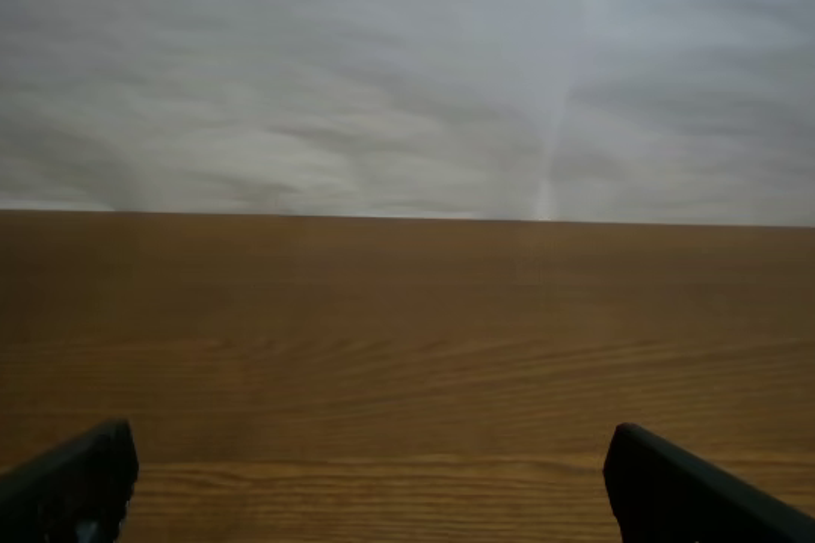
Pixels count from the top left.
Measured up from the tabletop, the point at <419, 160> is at 78mm.
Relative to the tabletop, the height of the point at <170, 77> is 169mm.
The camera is 258mm above the tabletop.
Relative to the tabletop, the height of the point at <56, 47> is 198mm.
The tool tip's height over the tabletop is 179mm.
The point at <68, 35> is 209mm above the tabletop.
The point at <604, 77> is 185mm above the tabletop.
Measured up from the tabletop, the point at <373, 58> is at 196mm.
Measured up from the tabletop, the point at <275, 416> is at 0mm.
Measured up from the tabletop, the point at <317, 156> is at 80mm.
